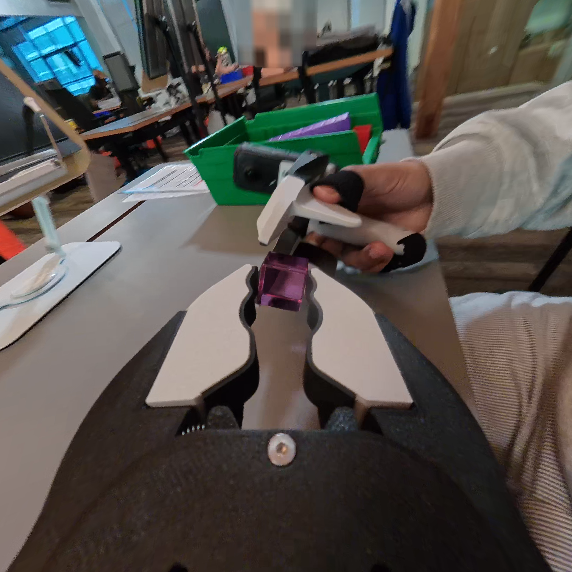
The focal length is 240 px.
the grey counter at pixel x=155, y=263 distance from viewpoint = 36.3 cm
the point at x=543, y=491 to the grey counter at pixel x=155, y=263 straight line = 46.9 cm
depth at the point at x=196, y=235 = 39.9 cm
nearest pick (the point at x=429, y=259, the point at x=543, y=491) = the point at x=543, y=491
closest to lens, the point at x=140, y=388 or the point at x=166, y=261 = the point at x=140, y=388
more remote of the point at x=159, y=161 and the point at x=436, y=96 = the point at x=159, y=161
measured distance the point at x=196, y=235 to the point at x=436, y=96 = 282.8 cm
